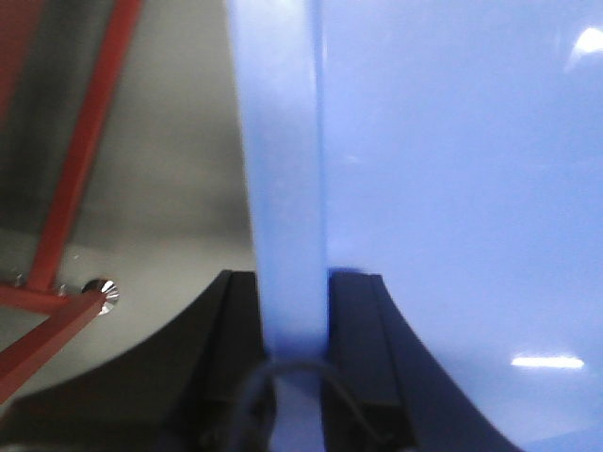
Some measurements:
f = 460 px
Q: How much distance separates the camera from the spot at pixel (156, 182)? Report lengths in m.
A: ~1.043 m.
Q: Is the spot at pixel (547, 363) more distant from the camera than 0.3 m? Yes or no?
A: No.
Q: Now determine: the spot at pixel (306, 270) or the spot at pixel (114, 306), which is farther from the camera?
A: The spot at pixel (114, 306).
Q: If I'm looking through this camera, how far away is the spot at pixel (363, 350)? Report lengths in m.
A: ~0.084 m.
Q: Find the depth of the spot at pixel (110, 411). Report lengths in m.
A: ~0.063 m.
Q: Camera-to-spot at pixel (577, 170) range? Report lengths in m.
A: ~0.140 m.
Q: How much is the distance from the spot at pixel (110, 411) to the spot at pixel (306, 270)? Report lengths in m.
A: ~0.037 m.
